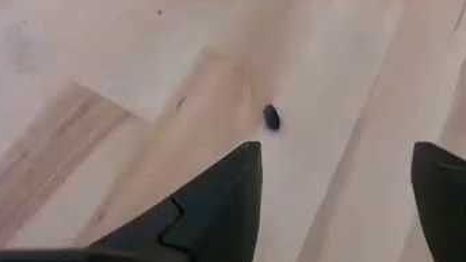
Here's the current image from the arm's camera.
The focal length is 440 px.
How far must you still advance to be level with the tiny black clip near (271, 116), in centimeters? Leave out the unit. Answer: 10.5
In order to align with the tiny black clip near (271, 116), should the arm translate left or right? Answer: left
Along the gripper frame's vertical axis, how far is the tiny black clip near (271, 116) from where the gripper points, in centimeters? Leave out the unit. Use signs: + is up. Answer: -3.6
